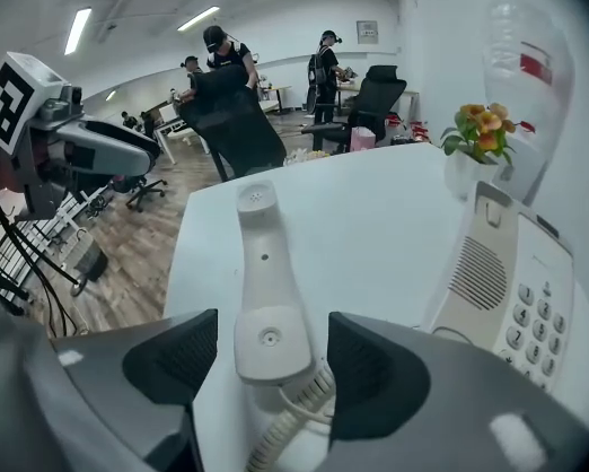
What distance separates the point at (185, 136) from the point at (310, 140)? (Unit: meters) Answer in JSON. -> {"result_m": 1.991}
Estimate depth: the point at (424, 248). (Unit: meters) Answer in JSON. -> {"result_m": 0.174}
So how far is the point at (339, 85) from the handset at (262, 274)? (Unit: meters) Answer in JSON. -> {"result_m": 2.963}
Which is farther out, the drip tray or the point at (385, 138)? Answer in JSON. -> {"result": null}
